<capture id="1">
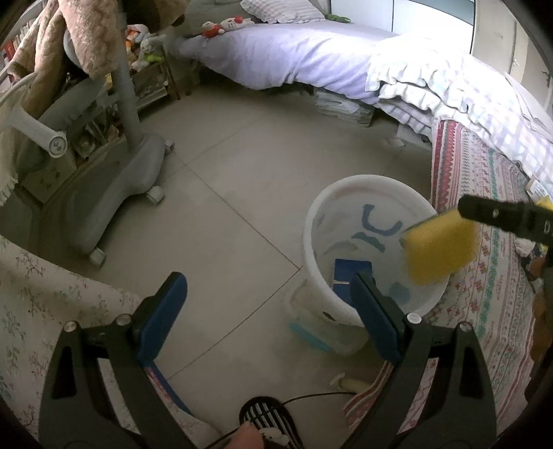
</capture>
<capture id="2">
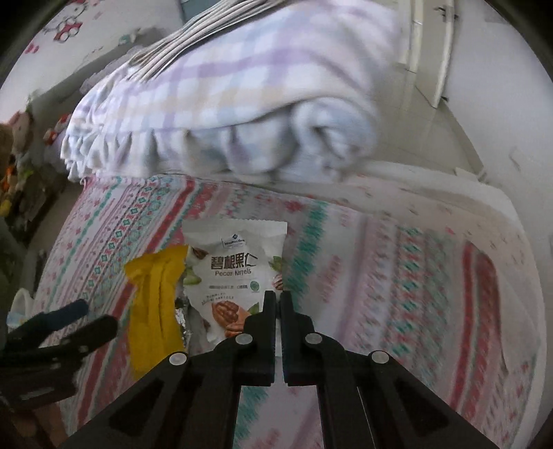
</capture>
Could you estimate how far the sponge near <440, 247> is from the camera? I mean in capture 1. 13.2 cm
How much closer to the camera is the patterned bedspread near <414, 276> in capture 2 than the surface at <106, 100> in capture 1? 31.7 cm
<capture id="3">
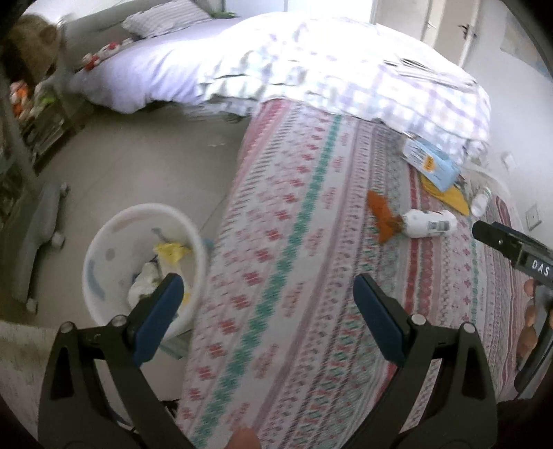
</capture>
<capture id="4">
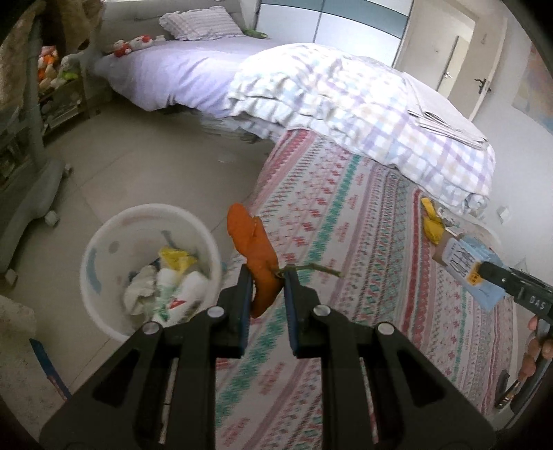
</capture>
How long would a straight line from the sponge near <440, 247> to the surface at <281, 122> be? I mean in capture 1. 86.2 cm
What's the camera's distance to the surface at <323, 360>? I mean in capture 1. 37.2 cm
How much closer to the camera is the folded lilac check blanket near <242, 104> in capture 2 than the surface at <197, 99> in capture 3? 42.8 cm
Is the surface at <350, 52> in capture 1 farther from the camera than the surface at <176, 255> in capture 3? yes
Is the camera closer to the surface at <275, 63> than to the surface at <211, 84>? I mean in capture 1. yes
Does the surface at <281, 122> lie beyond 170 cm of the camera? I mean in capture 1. no
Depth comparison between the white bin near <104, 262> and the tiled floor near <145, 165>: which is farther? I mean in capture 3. the tiled floor
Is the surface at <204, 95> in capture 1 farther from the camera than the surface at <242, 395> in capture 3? yes
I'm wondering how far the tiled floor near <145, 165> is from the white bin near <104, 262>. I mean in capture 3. 60.7 cm
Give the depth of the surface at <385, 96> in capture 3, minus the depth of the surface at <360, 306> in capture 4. 7.5 cm
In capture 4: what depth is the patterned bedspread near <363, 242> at 28.1 cm
